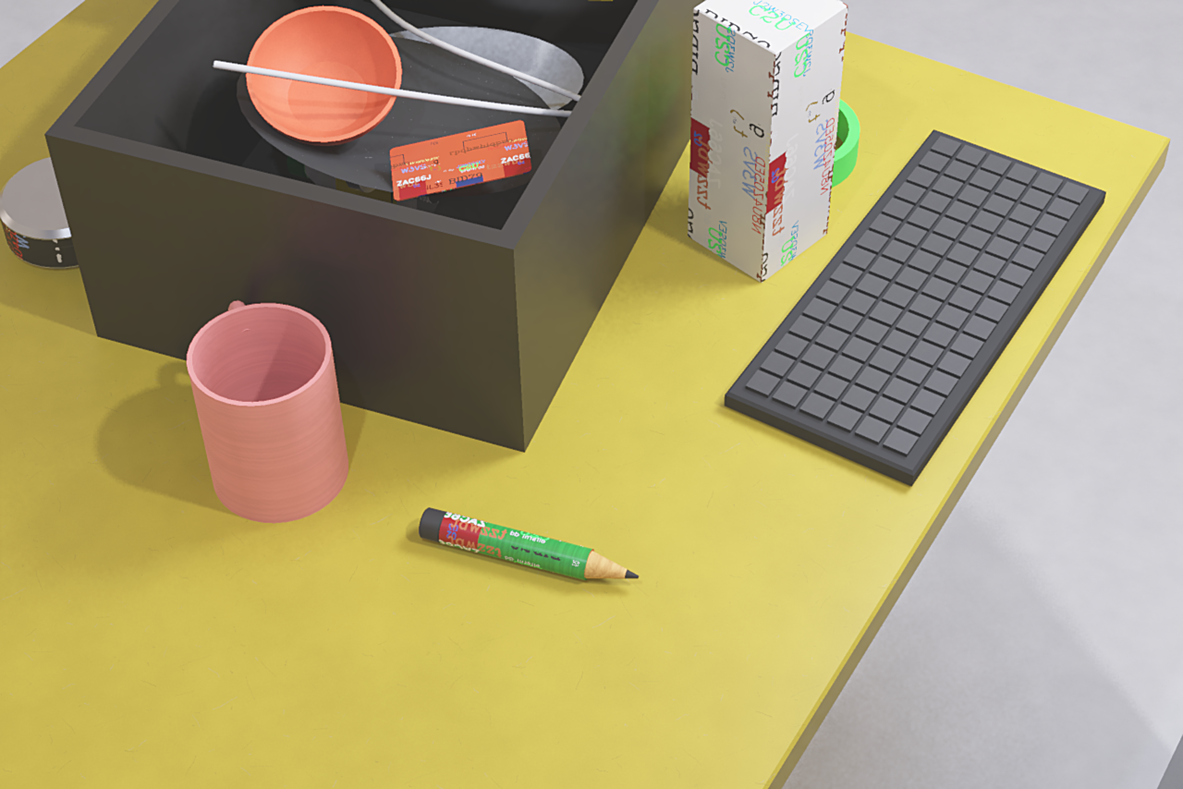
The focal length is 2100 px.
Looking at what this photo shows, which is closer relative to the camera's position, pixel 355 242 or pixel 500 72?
pixel 355 242

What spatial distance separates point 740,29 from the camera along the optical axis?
127.5cm

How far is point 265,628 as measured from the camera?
3.956ft

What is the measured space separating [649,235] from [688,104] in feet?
0.345

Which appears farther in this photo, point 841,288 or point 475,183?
point 841,288

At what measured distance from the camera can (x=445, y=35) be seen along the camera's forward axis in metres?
1.560

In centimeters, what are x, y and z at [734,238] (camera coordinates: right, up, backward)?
(9.4, 10.3, -139.1)

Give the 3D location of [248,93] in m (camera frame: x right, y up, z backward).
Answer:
(-0.221, 0.194, -1.356)

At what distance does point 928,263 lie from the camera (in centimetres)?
138.3

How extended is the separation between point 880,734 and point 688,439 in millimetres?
856

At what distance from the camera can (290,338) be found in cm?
125.7

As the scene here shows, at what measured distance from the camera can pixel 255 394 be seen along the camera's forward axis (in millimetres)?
1290

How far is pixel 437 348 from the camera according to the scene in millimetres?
1256

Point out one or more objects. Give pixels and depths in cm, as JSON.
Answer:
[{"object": "card", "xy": [459, 160], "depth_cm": 130.1}]

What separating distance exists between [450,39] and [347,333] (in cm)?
36.4

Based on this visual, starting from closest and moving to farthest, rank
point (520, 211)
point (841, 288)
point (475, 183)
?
point (520, 211) → point (475, 183) → point (841, 288)

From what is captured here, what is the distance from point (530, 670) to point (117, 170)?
1.261 feet

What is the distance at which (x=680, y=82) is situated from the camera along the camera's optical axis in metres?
1.434
